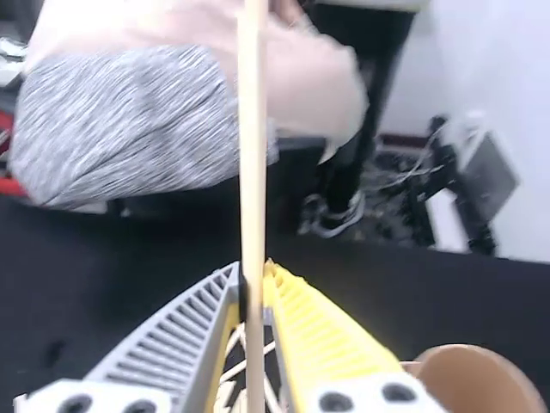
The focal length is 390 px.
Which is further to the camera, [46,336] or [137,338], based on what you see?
[46,336]

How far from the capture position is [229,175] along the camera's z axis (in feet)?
1.306

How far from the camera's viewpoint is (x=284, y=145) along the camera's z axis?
1.542 ft

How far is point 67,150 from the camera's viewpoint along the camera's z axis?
35.1 cm

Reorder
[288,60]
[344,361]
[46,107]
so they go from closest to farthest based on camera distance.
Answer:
1. [344,361]
2. [46,107]
3. [288,60]

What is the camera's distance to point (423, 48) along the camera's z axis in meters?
1.612

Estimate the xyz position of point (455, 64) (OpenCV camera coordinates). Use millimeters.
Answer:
(777, -563, 1611)

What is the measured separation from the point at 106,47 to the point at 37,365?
33.6cm

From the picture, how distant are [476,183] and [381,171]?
1.345ft

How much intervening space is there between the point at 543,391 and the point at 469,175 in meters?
1.304

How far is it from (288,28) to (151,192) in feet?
1.001

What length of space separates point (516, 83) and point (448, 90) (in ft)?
1.382

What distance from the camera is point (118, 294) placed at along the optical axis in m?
0.462

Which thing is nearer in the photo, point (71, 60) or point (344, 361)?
point (344, 361)

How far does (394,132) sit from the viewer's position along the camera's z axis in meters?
1.926

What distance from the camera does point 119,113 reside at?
0.357 meters

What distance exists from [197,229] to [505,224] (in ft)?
3.875

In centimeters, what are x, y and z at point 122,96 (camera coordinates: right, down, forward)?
(-13.2, -9.6, 36.1)

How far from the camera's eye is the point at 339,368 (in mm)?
84

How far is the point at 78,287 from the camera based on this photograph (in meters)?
0.466

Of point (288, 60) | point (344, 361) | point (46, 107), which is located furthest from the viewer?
point (288, 60)

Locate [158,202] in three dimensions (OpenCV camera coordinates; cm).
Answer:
(-15.4, 0.2, 56.1)

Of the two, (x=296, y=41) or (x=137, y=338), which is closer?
(x=137, y=338)
